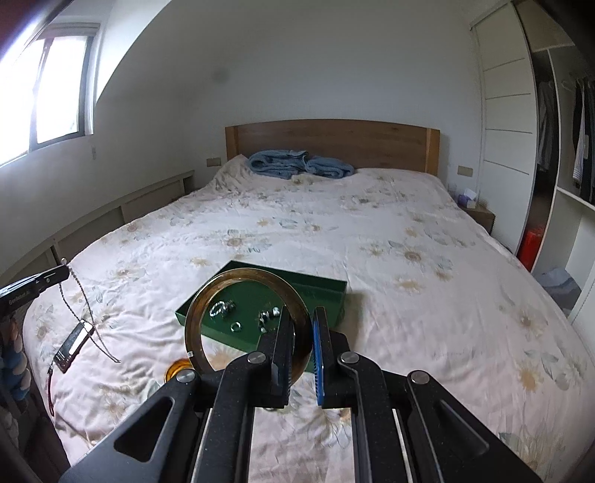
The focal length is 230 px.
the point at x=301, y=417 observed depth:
10.1 inches
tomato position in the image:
no tomato visible
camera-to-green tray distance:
19.8 inches
